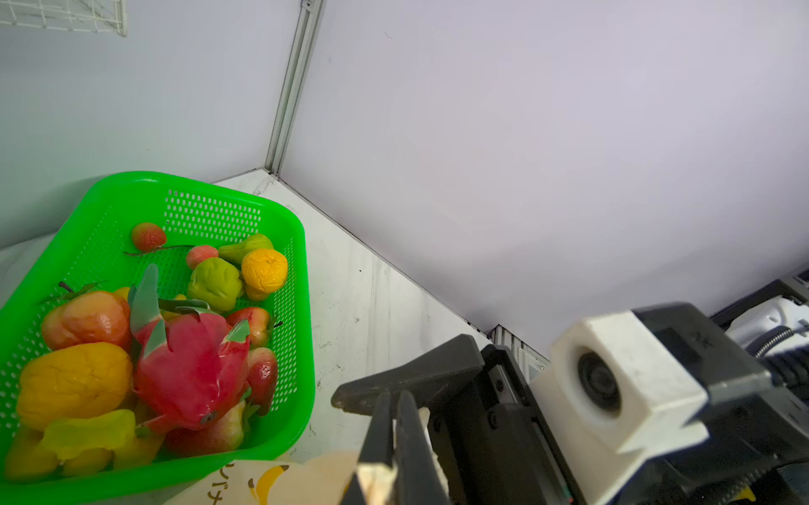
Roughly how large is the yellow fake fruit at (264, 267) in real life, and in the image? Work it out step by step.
Real size ≈ 6.4 cm
Edge pixels: (261, 248), (268, 293)
Size in the image = sqrt((268 - 261)^2 + (293 - 248)^2) = 46 px
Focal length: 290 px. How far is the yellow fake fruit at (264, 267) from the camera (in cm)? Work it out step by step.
Depth = focal length * real size / size in the image = 290 * 6.4 / 46 = 40.3 cm
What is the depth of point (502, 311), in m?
0.734
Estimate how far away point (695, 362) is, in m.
0.081
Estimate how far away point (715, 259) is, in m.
0.534
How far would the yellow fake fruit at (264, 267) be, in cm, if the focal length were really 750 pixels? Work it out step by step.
Depth = focal length * real size / size in the image = 750 * 6.4 / 46 = 104.3 cm
